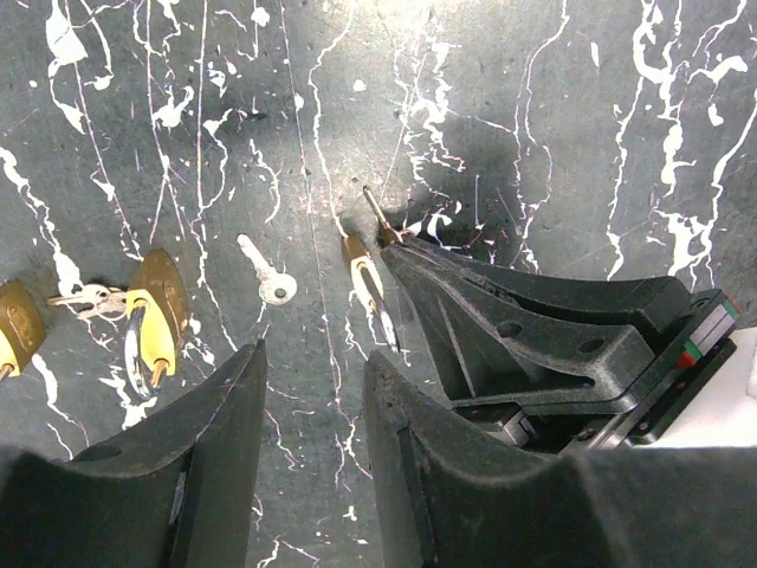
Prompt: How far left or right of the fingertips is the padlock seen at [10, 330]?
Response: 6 inches to the left

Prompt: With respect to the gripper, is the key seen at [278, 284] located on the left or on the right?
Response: left

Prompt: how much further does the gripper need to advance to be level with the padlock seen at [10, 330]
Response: 2 inches

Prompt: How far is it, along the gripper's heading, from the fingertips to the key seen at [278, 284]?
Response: 3 inches

